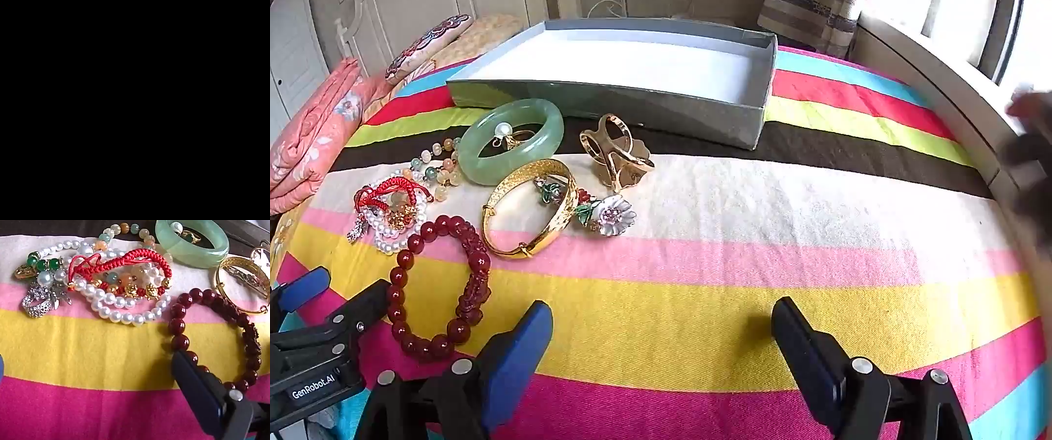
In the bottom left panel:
[request] Distance, the striped blanket near column 55, row 337 to the point at column 124, row 359? Measure in millimetres. Roughly is fine. Return JSON.
[reply] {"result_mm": 44}
[request] What's the z-distance of the point at column 102, row 285 from the camera? Measure in millimetres. Roughly is fine. Return JSON.
[reply] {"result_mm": 138}
[request] In this picture, how far from the camera is the striped blanket near column 55, row 337? Measure in millimetres. Roughly is fine. Return JSON.
[reply] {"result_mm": 118}
